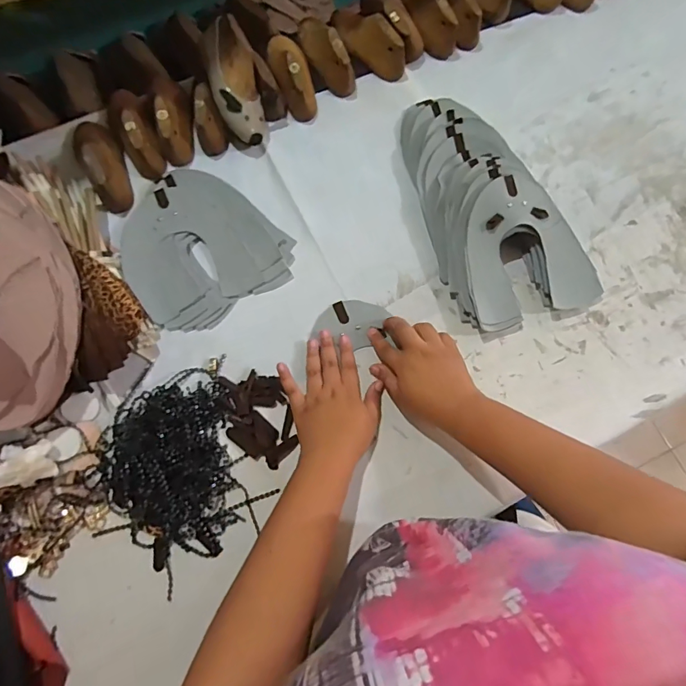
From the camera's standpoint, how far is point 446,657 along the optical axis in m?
0.18

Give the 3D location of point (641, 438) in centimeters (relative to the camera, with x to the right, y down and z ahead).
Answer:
(85.2, 27.4, 125.5)

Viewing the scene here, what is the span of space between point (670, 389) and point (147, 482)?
1.883 feet

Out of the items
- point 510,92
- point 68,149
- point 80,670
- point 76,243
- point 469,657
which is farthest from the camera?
point 510,92

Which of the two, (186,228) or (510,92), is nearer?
(186,228)

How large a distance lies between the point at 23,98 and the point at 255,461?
0.63m

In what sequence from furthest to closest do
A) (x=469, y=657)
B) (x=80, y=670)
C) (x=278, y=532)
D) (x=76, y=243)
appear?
(x=76, y=243) → (x=80, y=670) → (x=278, y=532) → (x=469, y=657)

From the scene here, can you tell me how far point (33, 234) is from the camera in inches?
16.59

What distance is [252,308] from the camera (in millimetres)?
521

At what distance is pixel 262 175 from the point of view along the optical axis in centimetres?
56.7

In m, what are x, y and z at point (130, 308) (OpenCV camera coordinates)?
(-0.227, -0.037, 0.469)

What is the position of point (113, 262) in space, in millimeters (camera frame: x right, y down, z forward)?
(-268, -94, 514)

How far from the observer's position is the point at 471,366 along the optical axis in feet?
1.67

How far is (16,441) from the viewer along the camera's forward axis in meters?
0.45

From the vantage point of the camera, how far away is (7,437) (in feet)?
1.47

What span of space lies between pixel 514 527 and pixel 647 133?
61.2cm

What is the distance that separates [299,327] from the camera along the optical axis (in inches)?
20.25

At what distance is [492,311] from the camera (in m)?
0.50

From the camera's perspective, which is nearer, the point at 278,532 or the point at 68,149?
the point at 278,532

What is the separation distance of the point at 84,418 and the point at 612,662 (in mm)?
492

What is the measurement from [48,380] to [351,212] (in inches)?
15.25

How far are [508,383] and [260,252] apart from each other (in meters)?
0.33

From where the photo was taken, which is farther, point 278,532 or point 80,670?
point 80,670
